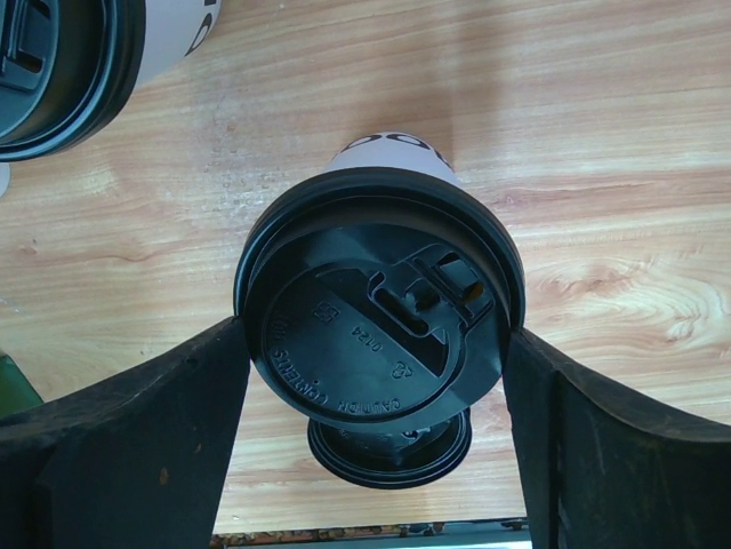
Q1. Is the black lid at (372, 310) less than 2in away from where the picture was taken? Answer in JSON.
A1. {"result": false}

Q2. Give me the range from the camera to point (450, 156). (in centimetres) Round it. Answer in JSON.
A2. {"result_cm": 23}

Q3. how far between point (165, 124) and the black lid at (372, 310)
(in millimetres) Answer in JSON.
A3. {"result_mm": 162}

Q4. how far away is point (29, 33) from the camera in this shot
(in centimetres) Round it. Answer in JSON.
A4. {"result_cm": 11}

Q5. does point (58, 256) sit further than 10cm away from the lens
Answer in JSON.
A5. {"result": true}

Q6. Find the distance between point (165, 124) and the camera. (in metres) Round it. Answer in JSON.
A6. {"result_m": 0.24}

